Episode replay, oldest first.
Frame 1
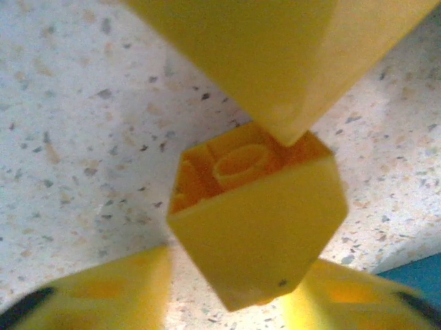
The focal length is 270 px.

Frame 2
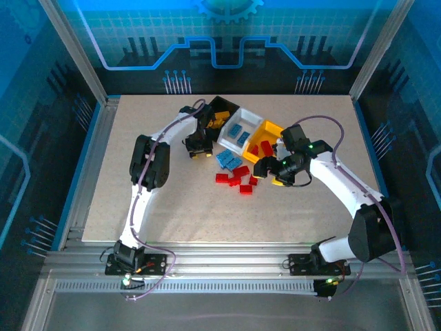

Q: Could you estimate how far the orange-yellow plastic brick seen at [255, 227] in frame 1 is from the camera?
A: approx. 5.3 centimetres
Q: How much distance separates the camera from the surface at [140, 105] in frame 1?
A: approx. 6.9 centimetres
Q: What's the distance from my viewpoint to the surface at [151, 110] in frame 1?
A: approx. 7.0 centimetres
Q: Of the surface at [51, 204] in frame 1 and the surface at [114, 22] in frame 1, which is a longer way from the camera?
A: the surface at [51, 204] in frame 1
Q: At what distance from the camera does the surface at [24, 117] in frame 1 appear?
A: approx. 6.9 centimetres
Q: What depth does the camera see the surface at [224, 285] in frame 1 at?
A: approx. 6.3 centimetres
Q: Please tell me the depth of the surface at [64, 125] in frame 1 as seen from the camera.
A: approx. 7.0 centimetres
